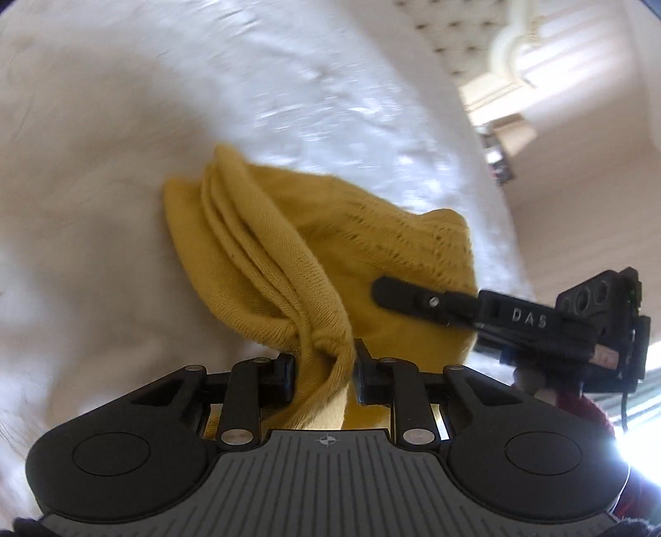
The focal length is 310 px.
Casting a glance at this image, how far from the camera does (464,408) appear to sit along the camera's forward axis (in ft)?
0.236

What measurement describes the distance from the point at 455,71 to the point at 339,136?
1.420 m

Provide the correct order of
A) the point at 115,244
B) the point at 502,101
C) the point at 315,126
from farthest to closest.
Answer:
1. the point at 502,101
2. the point at 315,126
3. the point at 115,244

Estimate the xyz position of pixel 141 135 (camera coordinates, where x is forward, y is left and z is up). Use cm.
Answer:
(16.7, 12.6, 9.6)

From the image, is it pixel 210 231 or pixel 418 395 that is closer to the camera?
pixel 418 395

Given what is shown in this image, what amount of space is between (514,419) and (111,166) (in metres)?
0.226

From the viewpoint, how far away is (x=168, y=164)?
17.9 centimetres

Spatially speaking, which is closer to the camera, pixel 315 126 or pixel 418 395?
pixel 418 395

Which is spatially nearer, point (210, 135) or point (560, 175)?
point (210, 135)

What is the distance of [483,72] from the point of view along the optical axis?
120.2 cm

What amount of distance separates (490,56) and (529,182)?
104.8cm

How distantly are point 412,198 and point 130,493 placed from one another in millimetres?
469

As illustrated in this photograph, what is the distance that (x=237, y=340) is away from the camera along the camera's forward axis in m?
0.183

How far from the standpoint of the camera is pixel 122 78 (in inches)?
6.14

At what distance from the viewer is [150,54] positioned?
0.178m

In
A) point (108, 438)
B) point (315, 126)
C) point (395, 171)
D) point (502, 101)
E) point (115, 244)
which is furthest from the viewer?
point (502, 101)

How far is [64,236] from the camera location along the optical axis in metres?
0.120

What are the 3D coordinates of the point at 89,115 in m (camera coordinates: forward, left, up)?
(0.136, 0.156, 0.105)

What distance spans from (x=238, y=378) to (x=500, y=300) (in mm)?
128

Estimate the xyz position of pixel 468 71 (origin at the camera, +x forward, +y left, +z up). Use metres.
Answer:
(1.218, -0.744, 1.071)

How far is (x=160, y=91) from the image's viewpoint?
0.595 feet

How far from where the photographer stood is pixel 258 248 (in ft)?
0.447

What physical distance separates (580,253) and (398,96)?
5.811 ft
